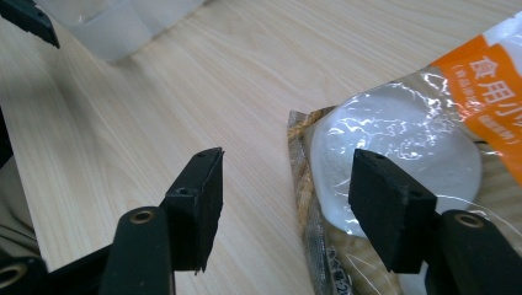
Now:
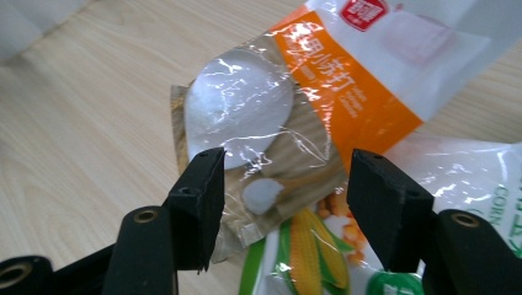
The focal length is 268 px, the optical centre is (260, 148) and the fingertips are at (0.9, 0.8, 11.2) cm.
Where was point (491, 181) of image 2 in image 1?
out of view
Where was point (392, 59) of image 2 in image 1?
out of view
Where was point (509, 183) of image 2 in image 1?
out of view
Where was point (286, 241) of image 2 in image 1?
out of view
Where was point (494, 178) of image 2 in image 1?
out of view
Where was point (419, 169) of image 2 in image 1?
out of view
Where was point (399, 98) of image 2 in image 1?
out of view
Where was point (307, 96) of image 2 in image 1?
[506, 163]
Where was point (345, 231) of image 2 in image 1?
out of view
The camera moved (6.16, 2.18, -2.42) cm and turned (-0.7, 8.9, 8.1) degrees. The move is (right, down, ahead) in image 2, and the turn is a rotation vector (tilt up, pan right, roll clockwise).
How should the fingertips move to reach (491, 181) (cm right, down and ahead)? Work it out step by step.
Same point in image 1: out of view, so can't triangulate
Depth by eye ≈ 11.9 cm
Right of the camera = (x - centre x) * depth / focal length = (491 - 260) * 11.9 / 268 = 10.3 cm
Down from the camera = (y - centre y) * depth / focal length = (181 - 148) * 11.9 / 268 = 1.5 cm
From the fingertips = (right, down, depth) - fingertips = (10.3, 1.5, 11.9) - (0.9, 0.8, 11.2) = (9.4, 0.7, 0.7) cm
Would the fingertips close on that exact spot? no
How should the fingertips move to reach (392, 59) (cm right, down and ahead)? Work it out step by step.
Same point in image 1: out of view, so can't triangulate
Depth by eye ≈ 14.0 cm
Right of the camera = (x - centre x) * depth / focal length = (392 - 260) * 14.0 / 268 = 6.9 cm
Down from the camera = (y - centre y) * depth / focal length = (59 - 148) * 14.0 / 268 = -4.6 cm
From the fingertips = (right, down, depth) - fingertips = (6.9, -4.6, 14.0) - (0.9, 0.8, 11.2) = (6.0, -5.4, 2.8) cm
Would the fingertips close on that exact spot? no
